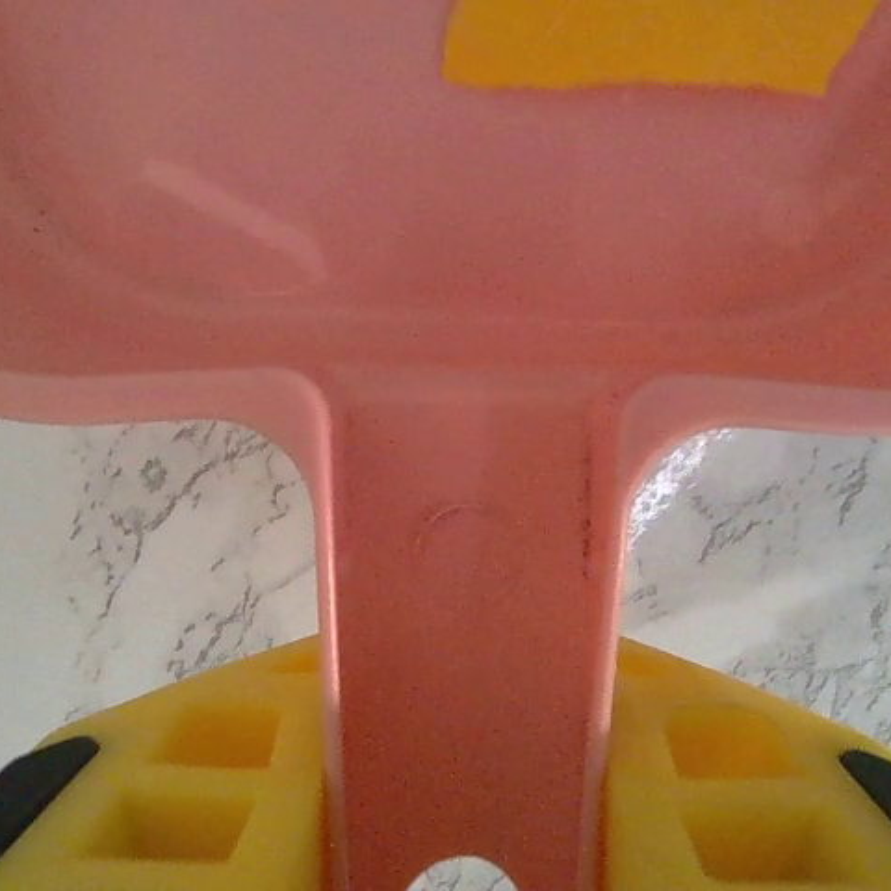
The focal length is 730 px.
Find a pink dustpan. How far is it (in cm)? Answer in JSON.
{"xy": [464, 279], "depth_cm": 9.5}
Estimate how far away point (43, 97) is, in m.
0.087
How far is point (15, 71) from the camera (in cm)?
8.6
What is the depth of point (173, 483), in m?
0.117
